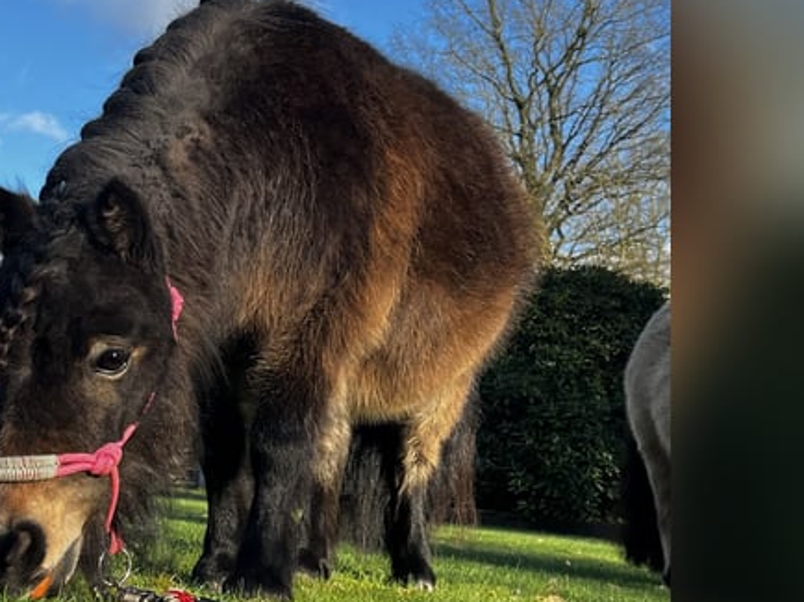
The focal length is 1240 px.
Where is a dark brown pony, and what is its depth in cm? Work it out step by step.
Position in the image: (267, 288)
Endpoints: (6, 582), (428, 82)
Apparent size = √((428 − 6)² + (582 − 82)²) = 654 px
Real size ≈ 77.7 cm
Distance from the camera = focal length × real size / apparent size = 1240 × 77.7 / 654 = 147.3 cm
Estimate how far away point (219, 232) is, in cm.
138.3
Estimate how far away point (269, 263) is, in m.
1.459
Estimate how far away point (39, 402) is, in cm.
115.2
